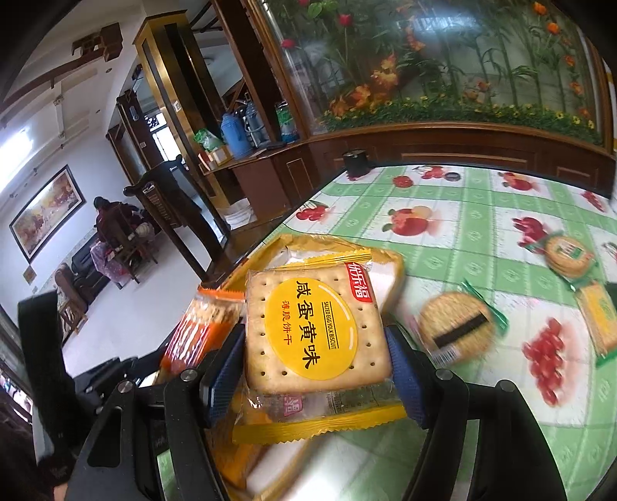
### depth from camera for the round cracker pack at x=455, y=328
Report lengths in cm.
17.8 centimeters.

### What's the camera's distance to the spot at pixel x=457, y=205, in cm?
33.8 centimeters.

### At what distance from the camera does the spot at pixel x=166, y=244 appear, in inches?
117.4 inches.

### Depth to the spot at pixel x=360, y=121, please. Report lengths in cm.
109.0 centimeters.

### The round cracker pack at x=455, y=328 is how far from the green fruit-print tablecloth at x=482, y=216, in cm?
22.5 centimeters.

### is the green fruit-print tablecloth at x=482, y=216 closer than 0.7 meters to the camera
Yes.

